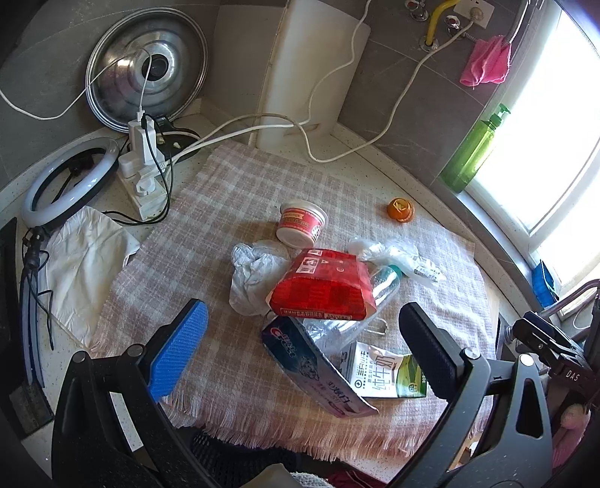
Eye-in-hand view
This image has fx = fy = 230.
Left/right direction to push the toothpaste box at pixel (319, 372) to the pink plaid cloth at pixel (225, 210): left.
Camera depth of the red paper bag at pixel (323, 289) relative to the white cutting board at pixel (300, 75): closer.
For the orange peel to get to the small red-and-white cup, it must be dragged across the image to the left.
